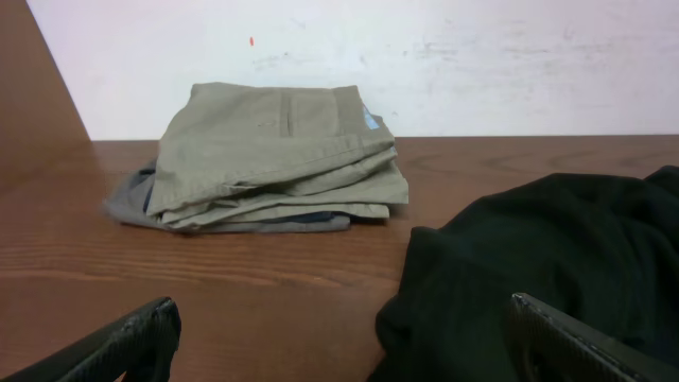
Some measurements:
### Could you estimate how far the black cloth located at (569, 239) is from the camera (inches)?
10.3 in

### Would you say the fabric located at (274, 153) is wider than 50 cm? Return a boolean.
false

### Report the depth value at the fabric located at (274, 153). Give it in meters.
0.374 m

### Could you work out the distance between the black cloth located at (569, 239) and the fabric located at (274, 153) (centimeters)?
28.3 cm

